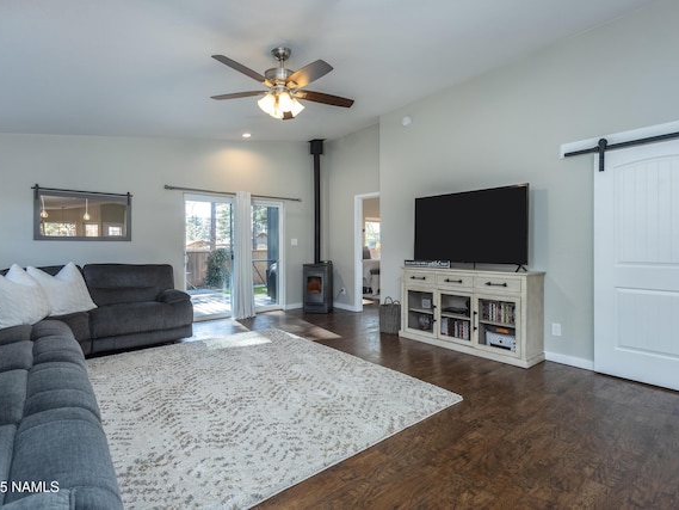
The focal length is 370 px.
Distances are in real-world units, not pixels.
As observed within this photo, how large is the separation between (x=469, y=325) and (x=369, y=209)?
692cm

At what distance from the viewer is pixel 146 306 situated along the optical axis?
4060mm

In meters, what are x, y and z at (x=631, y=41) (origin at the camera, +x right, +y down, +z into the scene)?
(2.40, -1.75, 2.95)

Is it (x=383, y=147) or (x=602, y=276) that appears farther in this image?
(x=383, y=147)

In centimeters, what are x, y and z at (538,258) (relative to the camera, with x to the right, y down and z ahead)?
(196, 4, 356)

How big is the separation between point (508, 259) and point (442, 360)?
117 cm

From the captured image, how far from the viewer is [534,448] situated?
1961 millimetres

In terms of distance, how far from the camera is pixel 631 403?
2532 mm

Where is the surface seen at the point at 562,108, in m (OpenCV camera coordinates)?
(2.09, -1.37, 3.37)

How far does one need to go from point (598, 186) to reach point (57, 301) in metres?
5.17

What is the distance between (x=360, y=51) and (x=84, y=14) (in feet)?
6.79

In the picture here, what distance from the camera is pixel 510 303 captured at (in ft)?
11.5

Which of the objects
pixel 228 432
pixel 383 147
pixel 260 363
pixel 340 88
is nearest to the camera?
pixel 228 432

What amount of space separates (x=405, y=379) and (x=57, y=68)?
3780 mm

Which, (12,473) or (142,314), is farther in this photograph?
(142,314)

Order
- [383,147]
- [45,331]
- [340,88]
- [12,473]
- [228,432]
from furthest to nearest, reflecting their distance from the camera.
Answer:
[383,147] > [340,88] > [45,331] > [228,432] > [12,473]

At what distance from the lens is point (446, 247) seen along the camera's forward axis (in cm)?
410

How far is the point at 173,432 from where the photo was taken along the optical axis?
2.14 meters

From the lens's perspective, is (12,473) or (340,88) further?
(340,88)

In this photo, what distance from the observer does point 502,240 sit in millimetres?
3586

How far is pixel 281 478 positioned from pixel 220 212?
4725 millimetres

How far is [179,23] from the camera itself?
8.60ft

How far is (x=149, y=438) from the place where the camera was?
2.07 m
